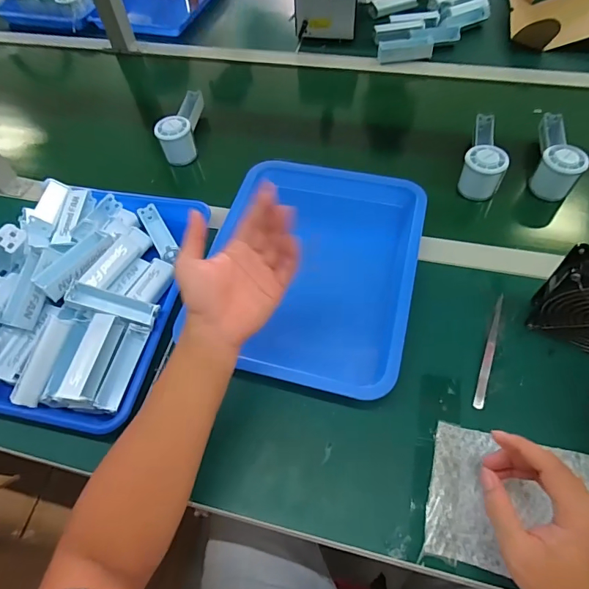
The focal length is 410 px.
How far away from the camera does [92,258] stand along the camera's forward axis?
51.4 centimetres

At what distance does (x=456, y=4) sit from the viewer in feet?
2.812

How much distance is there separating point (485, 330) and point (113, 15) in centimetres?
92.0

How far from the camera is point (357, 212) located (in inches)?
23.27

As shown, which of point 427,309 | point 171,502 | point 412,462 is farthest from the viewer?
point 427,309

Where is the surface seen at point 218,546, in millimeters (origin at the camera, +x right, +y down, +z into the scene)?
(-100, 332, 547)

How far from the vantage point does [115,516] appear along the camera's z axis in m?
0.337

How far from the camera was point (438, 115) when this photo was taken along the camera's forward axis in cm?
130.7

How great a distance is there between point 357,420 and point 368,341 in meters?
0.091

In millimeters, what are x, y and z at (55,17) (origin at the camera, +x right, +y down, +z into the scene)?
(-554, -642, 959)

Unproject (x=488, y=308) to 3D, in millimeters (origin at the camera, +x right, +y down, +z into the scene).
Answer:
(238, 17, 508)

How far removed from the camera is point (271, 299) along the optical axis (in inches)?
15.53

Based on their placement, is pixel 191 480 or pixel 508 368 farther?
pixel 508 368

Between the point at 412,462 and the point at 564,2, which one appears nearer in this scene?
the point at 412,462

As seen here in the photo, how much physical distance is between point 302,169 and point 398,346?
1.062 feet

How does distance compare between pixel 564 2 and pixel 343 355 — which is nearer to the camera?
pixel 343 355

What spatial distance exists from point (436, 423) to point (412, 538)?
11.4cm

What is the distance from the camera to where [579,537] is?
0.965ft

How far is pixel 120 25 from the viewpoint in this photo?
859mm

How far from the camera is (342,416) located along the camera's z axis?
45.3 centimetres

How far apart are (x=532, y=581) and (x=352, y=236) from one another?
1.348 feet

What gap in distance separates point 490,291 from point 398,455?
23.6 cm

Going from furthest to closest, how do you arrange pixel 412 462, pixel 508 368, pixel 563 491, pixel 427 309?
pixel 427 309 > pixel 508 368 > pixel 412 462 > pixel 563 491
